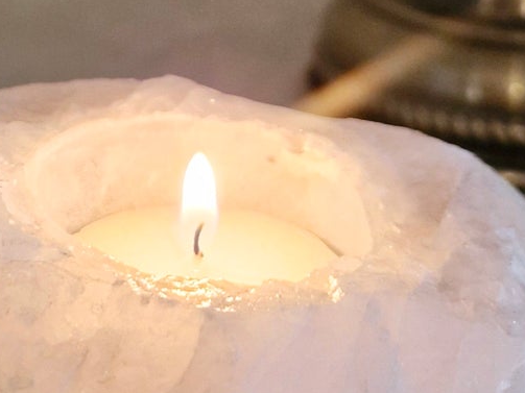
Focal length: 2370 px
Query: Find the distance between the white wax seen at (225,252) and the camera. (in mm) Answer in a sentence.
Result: Relative to the camera, the white wax seen at (225,252) sits at a depth of 311 millimeters.
